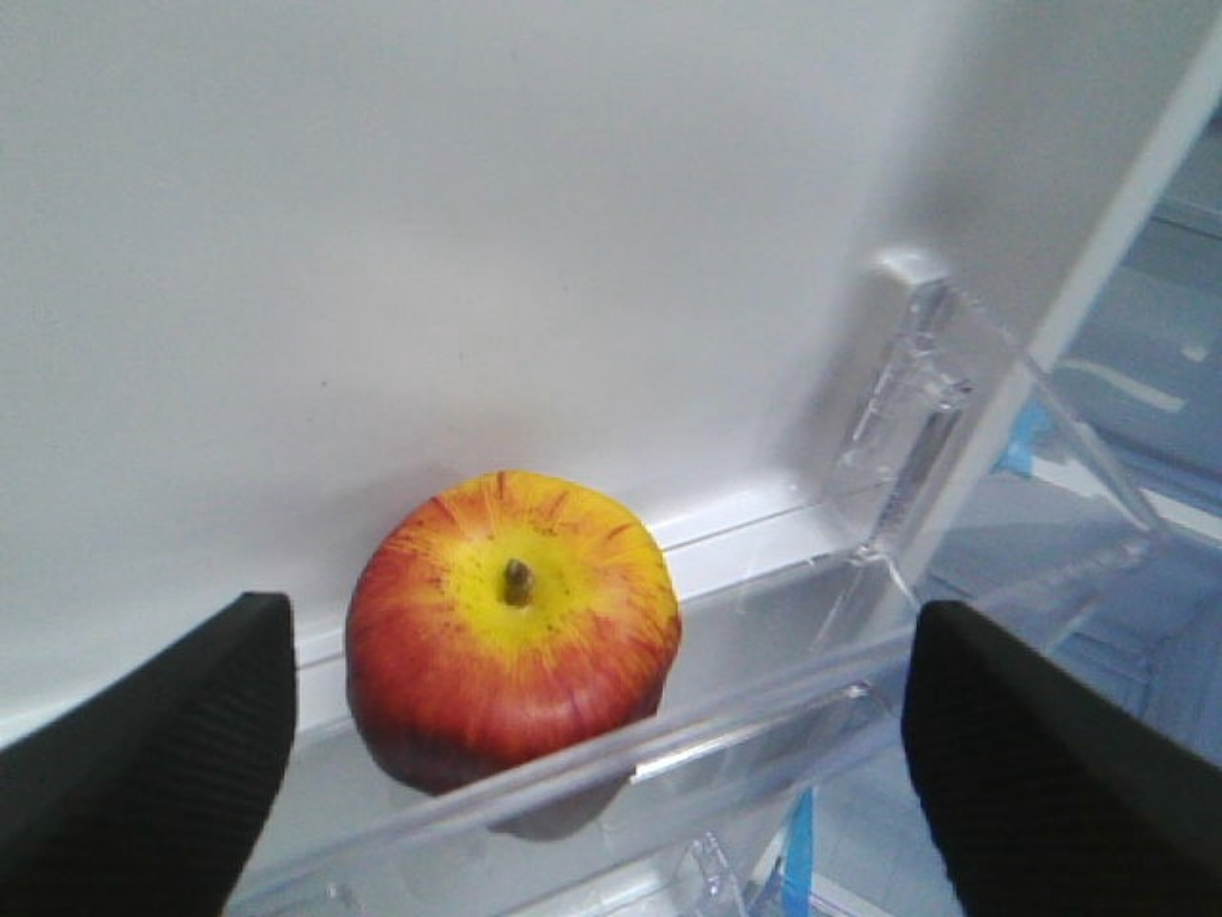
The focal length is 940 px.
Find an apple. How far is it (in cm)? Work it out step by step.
Pixel: (510, 635)
Edges: (348, 675), (664, 559)
Span in the image = √((664 - 348)² + (675 - 559)²) = 337 px
Actual span ≈ 6.5 cm
Distance = focal length · actual span / span in the image = 940 · 6.5 / 337 = 18.1 cm
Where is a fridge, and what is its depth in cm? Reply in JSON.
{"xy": [846, 285], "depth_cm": 22.9}
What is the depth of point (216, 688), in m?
0.096
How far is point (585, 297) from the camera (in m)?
0.196
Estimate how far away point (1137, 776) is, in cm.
7.9
